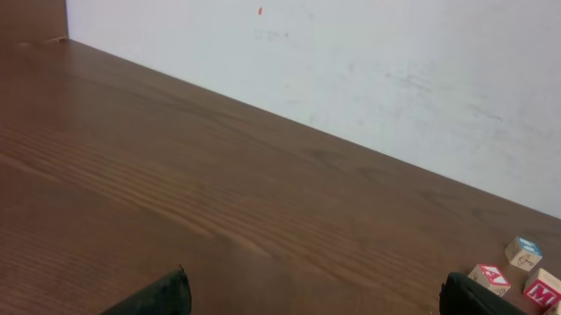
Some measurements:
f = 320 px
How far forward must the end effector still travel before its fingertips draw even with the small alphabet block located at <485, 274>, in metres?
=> 0.201 metres
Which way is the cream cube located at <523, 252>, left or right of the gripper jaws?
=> Right
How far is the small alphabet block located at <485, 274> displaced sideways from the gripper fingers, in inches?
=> 7.5 inches right
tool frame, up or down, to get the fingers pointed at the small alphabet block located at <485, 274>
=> Down
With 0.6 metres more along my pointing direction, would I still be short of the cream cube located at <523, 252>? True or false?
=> False
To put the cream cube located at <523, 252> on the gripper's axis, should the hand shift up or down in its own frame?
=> Down
